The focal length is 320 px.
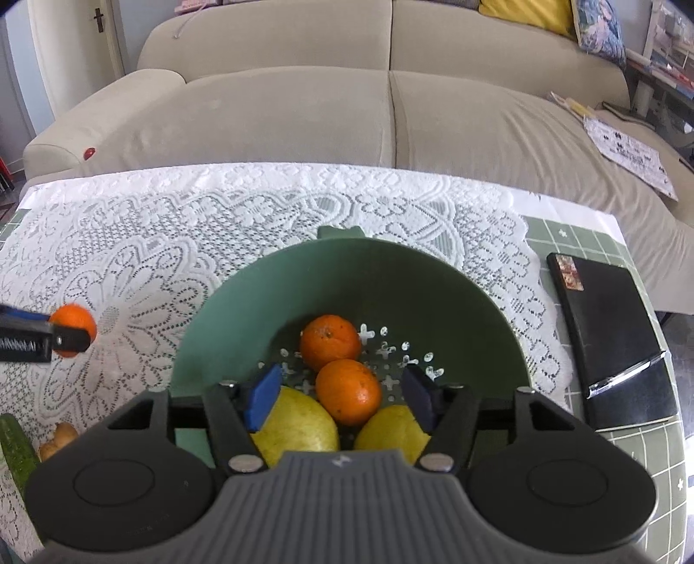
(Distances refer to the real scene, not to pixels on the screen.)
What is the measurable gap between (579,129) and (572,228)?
0.488m

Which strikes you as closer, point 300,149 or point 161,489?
point 161,489

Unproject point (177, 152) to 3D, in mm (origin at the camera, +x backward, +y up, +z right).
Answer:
(-503, 255, -301)

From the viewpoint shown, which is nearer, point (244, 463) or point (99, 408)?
point (244, 463)

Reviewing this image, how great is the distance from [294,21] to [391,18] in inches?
12.71

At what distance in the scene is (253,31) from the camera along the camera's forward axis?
81.9 centimetres

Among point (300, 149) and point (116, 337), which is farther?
point (300, 149)

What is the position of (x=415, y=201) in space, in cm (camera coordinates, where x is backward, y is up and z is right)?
(-38.7, 11.2, 9.1)

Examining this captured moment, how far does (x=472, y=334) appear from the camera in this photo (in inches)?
8.07

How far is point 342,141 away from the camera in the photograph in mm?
511

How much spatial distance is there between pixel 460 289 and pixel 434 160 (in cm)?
35.6

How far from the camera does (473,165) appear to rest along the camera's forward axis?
1.544 ft

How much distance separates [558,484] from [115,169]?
741 millimetres

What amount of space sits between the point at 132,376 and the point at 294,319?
0.159 metres

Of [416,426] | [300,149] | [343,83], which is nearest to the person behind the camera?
[416,426]

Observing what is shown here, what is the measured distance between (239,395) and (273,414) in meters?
0.082

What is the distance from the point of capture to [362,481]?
51mm

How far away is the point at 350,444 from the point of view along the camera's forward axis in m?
0.190

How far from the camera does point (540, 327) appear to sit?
0.889 ft

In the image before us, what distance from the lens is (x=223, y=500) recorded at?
4.4cm

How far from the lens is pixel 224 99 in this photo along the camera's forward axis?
64.5cm

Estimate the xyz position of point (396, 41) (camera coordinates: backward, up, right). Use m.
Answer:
(-0.813, 0.811, 0.177)

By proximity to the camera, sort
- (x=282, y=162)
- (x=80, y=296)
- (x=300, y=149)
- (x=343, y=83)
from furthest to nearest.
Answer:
1. (x=343, y=83)
2. (x=300, y=149)
3. (x=282, y=162)
4. (x=80, y=296)
